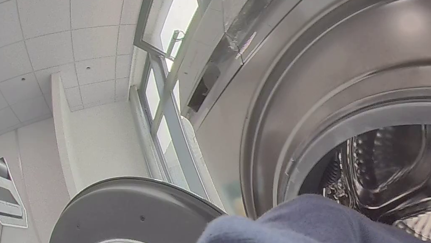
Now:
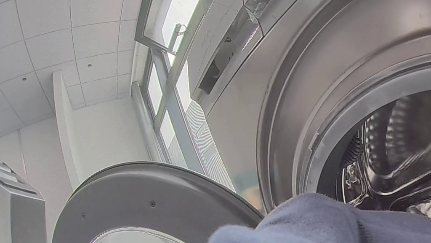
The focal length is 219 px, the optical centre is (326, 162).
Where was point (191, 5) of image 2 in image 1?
[190, 11]
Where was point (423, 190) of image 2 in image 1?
[409, 205]
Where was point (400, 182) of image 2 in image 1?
[387, 197]
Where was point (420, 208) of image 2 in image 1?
[407, 222]
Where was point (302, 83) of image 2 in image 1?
[278, 111]
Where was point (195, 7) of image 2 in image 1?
[193, 14]
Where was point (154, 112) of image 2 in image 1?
[151, 117]
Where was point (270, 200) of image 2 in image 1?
[253, 213]
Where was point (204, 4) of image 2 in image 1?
[202, 11]
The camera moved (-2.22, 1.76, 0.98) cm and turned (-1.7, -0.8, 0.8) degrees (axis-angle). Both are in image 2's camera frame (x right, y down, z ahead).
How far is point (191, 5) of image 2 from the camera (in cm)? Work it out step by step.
In image 1: (190, 11)
Lens distortion: too large to triangulate
Depth by eye ≈ 153.0 cm
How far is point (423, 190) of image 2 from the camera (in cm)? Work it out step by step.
In image 1: (409, 205)
Lens distortion: too large to triangulate
Depth by eye ≈ 45.2 cm
